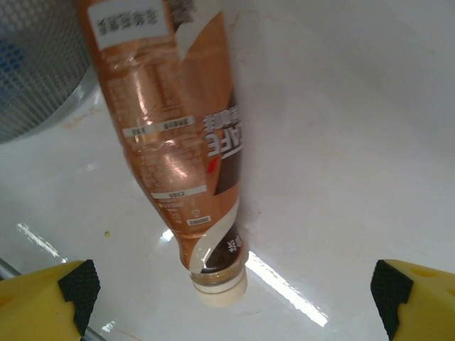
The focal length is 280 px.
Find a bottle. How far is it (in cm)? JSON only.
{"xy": [160, 53], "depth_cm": 10.6}
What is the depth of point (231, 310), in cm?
19.3
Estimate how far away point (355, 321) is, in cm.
18.5
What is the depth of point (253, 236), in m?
0.18
